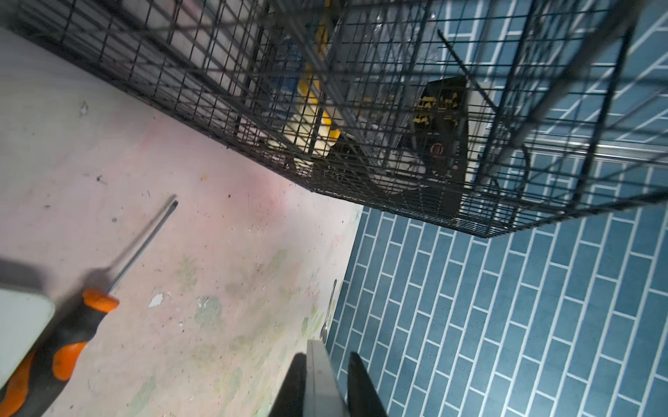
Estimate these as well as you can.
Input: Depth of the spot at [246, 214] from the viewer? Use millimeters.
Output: 267 mm
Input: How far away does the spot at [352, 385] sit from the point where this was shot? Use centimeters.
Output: 7.2 cm
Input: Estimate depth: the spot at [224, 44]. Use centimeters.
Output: 19.1 cm
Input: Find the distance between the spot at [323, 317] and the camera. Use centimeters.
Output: 61.2 cm
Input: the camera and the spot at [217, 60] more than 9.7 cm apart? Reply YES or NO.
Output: YES
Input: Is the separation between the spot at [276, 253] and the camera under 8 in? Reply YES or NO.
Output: NO
